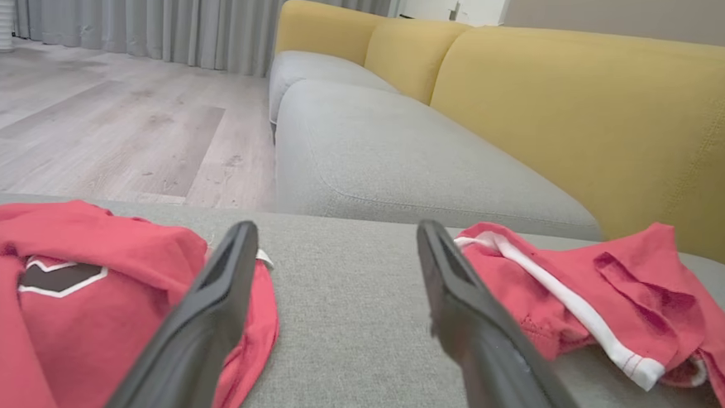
(1) Pixel (288, 226) and pixel (35, 387): which is further from the camera?
Solution: Pixel (288, 226)
(2) Pixel (73, 355) and pixel (58, 209): which is further from the camera?
Solution: Pixel (58, 209)
(3) Pixel (501, 377) and pixel (42, 406): which is further from the camera?
Solution: Pixel (42, 406)
(4) What's the distance between pixel (393, 39) and pixel (58, 209)?
Solution: 85.9in
